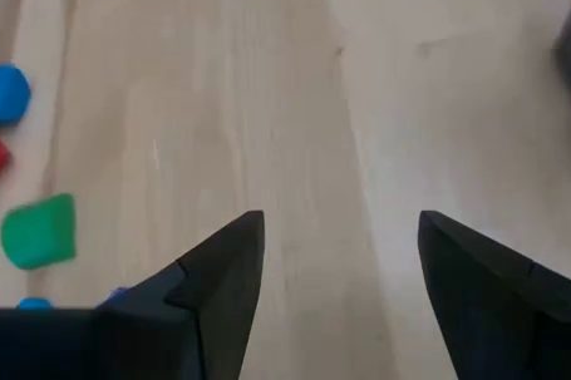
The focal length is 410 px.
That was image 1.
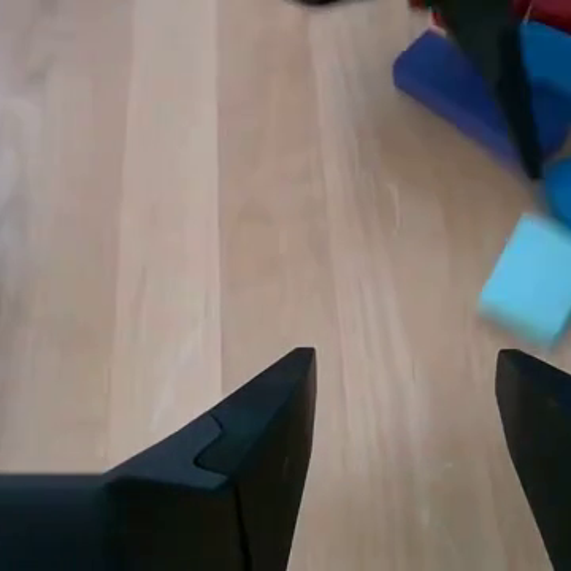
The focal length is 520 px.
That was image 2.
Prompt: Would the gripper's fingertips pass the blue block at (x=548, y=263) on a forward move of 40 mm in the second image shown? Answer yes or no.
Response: no

